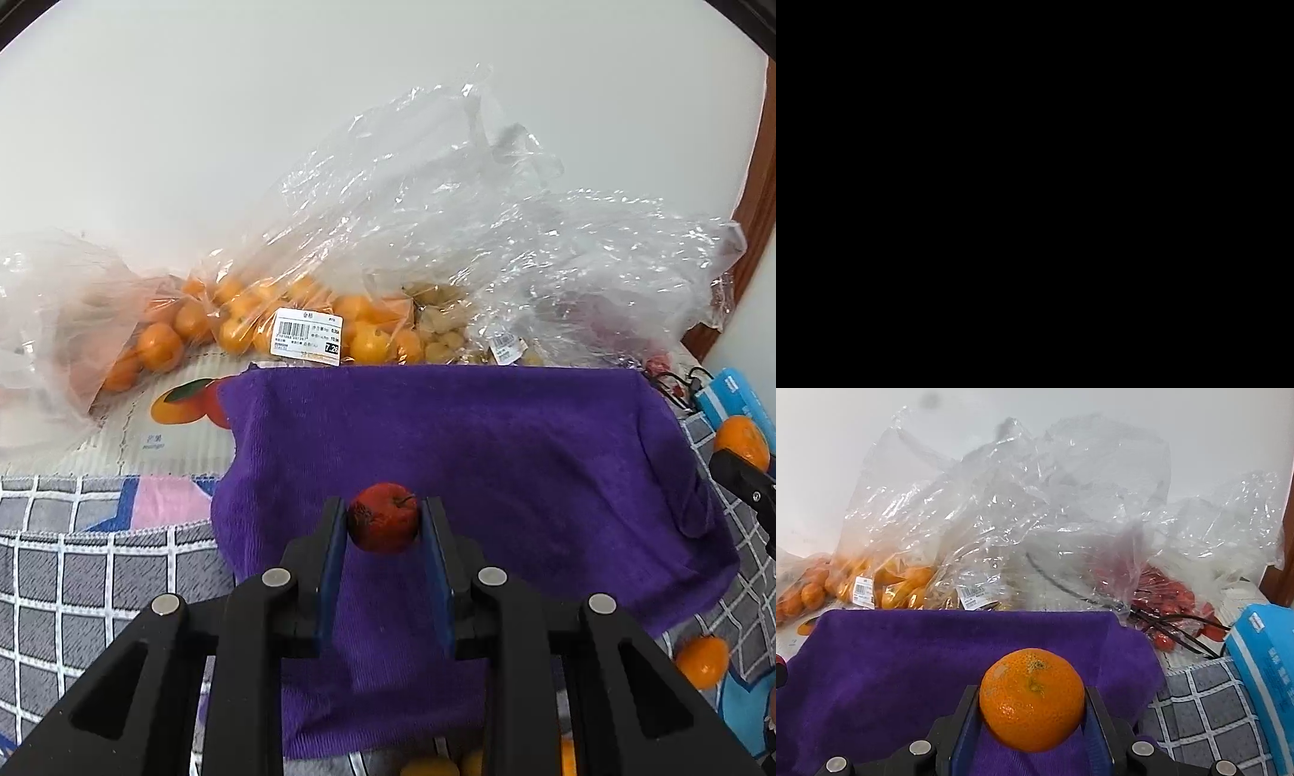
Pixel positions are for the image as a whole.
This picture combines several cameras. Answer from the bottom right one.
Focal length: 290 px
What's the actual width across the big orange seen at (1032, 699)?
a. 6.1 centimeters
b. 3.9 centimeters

b.

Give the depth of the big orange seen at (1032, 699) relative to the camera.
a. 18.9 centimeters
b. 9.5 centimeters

b.

